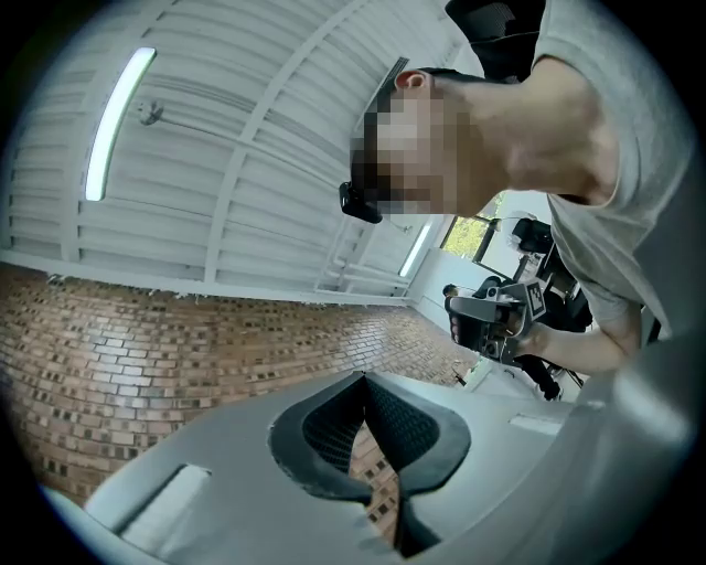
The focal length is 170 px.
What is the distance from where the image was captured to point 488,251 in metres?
2.593

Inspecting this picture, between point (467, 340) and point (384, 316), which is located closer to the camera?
point (467, 340)

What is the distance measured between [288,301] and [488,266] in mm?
3289

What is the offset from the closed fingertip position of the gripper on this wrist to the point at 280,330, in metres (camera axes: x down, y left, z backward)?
(0.328, 0.604, -1.127)

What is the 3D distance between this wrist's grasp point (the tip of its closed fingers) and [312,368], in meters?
1.123

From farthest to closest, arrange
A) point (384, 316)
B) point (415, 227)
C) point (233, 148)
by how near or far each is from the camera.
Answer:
point (415, 227), point (384, 316), point (233, 148)

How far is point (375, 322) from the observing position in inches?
80.49

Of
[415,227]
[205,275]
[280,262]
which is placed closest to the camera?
[205,275]

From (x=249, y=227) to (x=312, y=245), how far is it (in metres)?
0.747

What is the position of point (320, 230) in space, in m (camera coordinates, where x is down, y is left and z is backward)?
(-0.639, 0.422, -1.934)

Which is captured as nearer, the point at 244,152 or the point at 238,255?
the point at 244,152

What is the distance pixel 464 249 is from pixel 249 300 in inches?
148.39

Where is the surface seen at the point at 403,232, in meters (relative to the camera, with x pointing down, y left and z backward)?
(-0.872, -0.821, -2.737)

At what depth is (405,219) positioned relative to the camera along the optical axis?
2.609 m

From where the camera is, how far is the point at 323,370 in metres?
1.073

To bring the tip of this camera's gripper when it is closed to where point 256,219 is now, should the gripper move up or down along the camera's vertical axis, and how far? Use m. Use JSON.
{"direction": "up", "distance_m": 0.701}

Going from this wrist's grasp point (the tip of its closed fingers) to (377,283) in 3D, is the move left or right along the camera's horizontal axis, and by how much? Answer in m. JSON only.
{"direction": "right", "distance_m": 0.364}

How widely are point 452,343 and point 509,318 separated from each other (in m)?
2.696

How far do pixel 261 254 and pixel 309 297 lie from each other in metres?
0.718

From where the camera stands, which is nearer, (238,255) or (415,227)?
(238,255)

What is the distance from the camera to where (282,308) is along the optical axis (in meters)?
1.503

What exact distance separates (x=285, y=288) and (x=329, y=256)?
691 millimetres

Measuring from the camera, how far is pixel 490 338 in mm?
242

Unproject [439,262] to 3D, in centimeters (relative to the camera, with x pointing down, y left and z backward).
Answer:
(-40.1, -161.9, -299.3)

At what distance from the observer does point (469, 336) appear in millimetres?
257

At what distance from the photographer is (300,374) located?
95.9cm

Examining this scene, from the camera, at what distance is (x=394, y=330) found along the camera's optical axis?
2.050m
